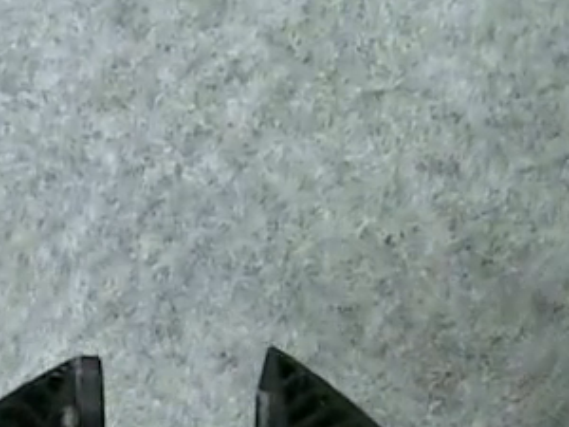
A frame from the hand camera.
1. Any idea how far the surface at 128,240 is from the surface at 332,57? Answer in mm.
68 millimeters
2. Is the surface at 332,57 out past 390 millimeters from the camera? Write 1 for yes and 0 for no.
0
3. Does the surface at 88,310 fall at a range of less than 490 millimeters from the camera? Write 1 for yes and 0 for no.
1
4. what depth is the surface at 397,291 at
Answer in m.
0.226 meters
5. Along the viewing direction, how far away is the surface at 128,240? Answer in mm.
211 millimeters
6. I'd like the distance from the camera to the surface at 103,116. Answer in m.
0.207 meters
